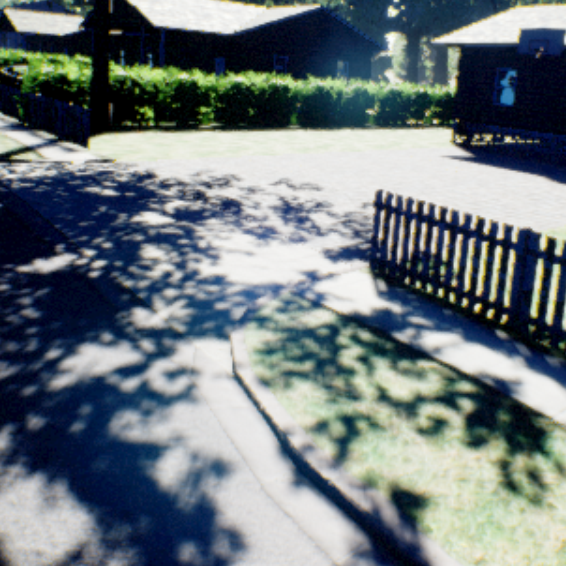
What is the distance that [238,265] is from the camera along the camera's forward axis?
8.88 m

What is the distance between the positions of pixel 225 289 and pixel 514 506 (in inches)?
178

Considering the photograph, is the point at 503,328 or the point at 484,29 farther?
the point at 484,29

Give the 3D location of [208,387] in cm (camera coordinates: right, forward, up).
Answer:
(-65, 583, -88)

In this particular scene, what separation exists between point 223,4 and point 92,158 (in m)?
23.5

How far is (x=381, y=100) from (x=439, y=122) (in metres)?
5.65

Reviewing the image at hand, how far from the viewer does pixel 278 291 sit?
7890mm

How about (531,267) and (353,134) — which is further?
(353,134)

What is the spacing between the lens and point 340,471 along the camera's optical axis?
4.67 meters

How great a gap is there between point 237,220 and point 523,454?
7530 millimetres

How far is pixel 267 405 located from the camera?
5425 millimetres

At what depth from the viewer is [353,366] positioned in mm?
6133

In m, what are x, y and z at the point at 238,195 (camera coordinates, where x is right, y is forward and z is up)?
(-0.97, 13.50, 2.03)

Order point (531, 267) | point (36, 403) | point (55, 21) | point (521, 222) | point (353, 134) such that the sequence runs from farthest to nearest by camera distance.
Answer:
point (55, 21) > point (353, 134) > point (521, 222) > point (531, 267) > point (36, 403)

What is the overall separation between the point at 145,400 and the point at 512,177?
15.9m

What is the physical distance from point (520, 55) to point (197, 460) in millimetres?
23253

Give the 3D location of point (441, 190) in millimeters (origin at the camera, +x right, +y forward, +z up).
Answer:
(4243, 15569, 2517)

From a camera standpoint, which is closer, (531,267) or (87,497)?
(87,497)

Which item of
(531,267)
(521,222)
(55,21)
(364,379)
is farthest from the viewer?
(55,21)

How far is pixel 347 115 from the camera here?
109 ft

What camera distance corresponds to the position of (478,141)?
27639mm

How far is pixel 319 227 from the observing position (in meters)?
11.3

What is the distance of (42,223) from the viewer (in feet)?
34.2
